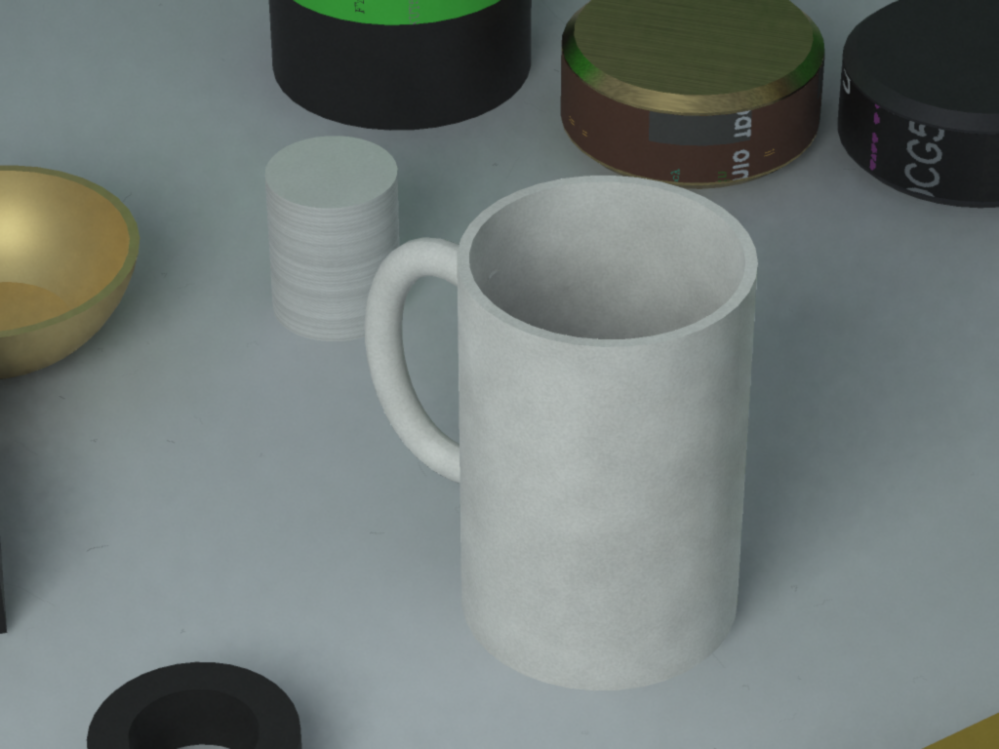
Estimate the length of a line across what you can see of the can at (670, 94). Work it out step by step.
True size ≈ 8.3 cm
Edge pixels: (561, 94), (821, 94)
Apparent size = 821 - 561 = 260 px
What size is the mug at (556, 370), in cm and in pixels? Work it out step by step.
True size ≈ 12.9 cm
Edge pixels: (537, 679), (568, 177)
Apparent size = √((568 - 537)² + (679 - 177)²) = 503 px
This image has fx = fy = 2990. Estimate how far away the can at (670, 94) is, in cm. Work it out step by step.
Depth = focal length · true size / apparent size = 2990 · 8.3 / 260 = 95.5 cm
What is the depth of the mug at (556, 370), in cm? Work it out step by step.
Depth = focal length · true size / apparent size = 2990 · 12.9 / 503 = 76.7 cm
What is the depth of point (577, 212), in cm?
76.4
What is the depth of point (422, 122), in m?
0.98
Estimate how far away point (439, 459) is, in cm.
80.0
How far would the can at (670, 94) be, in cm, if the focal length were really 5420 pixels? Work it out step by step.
Depth = focal length · true size / apparent size = 5420 · 8.3 / 260 = 173.0 cm
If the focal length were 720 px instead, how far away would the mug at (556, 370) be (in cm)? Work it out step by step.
Depth = focal length · true size / apparent size = 720 · 12.9 / 503 = 18.5 cm
